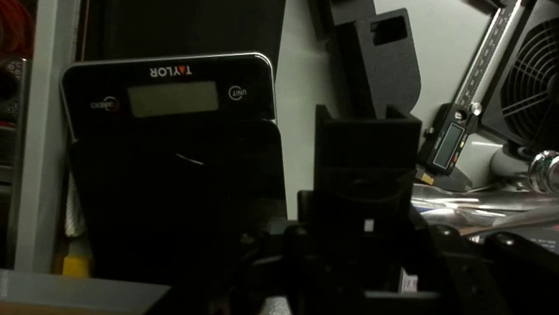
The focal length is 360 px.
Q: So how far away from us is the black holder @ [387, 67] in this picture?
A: Looks like 27.2 cm.
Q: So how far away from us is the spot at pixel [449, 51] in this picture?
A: Looks like 32.4 cm.
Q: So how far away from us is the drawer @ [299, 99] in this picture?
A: Looks like 31.2 cm.
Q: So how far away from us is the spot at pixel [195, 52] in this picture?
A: Looks like 27.1 cm.
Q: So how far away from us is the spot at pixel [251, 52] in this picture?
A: Looks like 27.1 cm.
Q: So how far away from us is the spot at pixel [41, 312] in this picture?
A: Looks like 18.6 cm.
